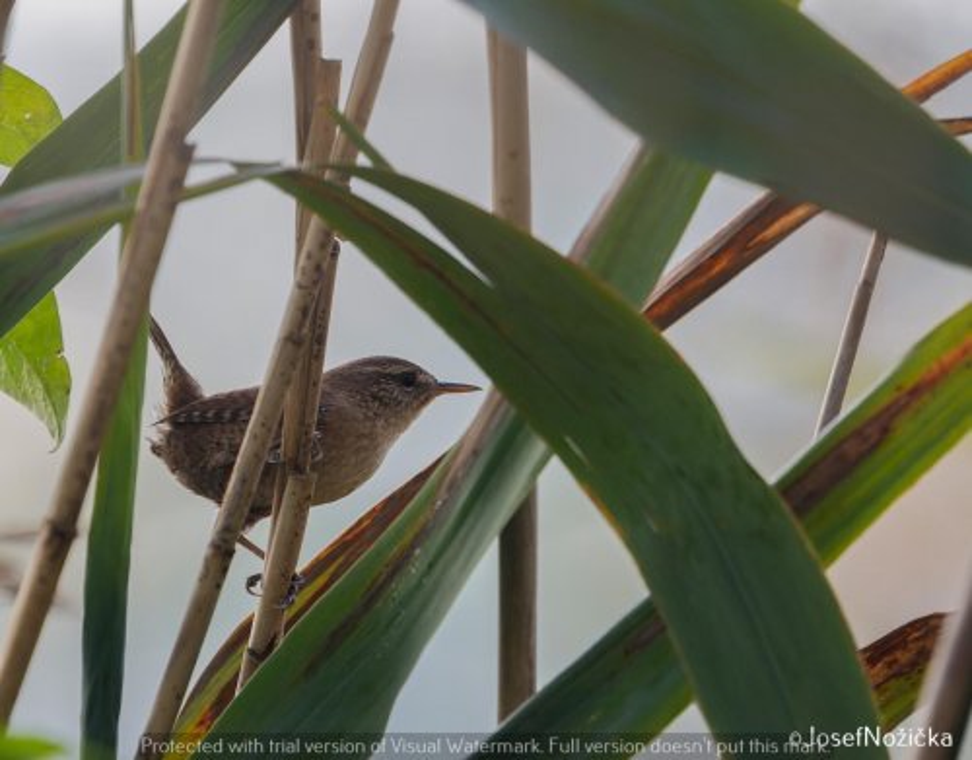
How far back from the lens is the wren at <337, 436>?
A. 1003mm
B. 469mm
B
